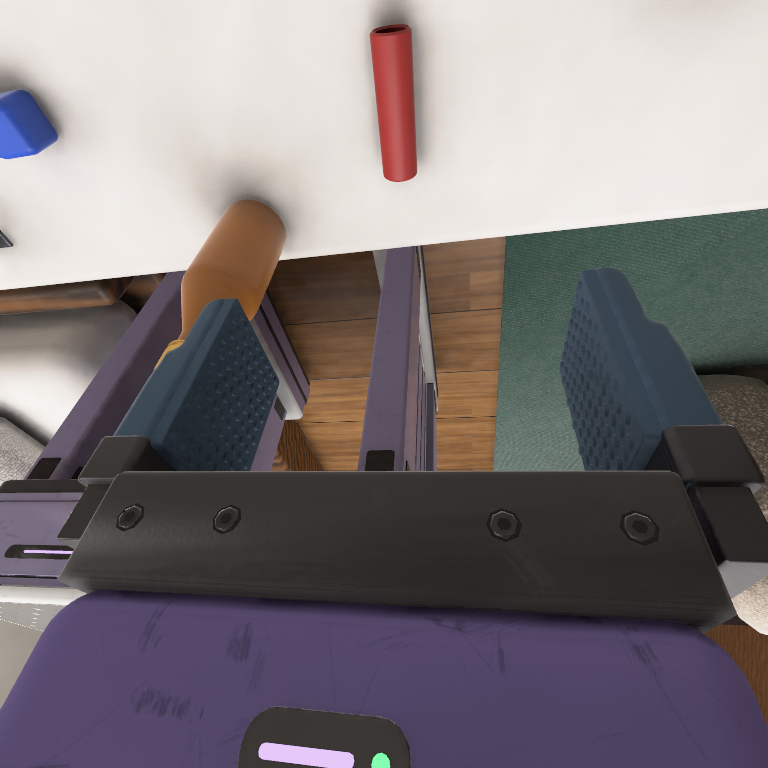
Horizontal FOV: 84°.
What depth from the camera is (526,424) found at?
5.615 ft

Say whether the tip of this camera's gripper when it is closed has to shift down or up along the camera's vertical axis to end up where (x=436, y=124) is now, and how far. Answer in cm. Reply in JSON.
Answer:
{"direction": "up", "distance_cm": 15.9}

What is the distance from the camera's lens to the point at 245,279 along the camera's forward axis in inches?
11.04

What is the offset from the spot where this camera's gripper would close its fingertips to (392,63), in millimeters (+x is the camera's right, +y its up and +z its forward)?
(-2, 167, 109)

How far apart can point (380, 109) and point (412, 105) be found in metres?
0.02

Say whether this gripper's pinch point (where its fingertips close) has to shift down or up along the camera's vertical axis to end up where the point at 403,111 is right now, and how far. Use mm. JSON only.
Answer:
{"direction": "up", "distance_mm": 152}

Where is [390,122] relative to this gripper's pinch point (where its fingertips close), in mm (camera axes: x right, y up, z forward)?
(-2, 148, 132)

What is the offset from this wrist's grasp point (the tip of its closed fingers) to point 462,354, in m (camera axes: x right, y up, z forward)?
(0.264, 0.087, 1.324)

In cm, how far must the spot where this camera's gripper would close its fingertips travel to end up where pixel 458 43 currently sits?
22.4

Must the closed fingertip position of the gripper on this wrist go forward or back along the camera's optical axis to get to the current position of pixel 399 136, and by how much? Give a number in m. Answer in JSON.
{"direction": "forward", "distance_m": 0.138}

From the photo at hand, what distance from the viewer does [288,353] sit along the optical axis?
1.38 meters

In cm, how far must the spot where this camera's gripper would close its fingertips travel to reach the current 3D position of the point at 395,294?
65.3

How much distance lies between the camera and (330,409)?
175.8 centimetres

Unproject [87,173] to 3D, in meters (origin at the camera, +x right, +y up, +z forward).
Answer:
(-0.230, 0.163, 0.327)

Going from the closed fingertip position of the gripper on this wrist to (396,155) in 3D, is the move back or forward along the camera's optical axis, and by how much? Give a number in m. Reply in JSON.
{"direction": "forward", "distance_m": 0.147}

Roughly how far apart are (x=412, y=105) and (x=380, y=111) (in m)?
0.02

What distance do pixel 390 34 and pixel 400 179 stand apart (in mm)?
78

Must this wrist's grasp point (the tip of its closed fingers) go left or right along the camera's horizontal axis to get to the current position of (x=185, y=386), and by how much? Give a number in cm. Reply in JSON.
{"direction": "left", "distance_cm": 5.4}

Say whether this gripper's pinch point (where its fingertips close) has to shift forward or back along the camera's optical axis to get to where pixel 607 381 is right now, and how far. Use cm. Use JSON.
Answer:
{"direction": "back", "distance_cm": 4.0}

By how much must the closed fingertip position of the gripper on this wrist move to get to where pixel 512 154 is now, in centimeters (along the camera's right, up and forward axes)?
(8.3, 14.4, 16.3)
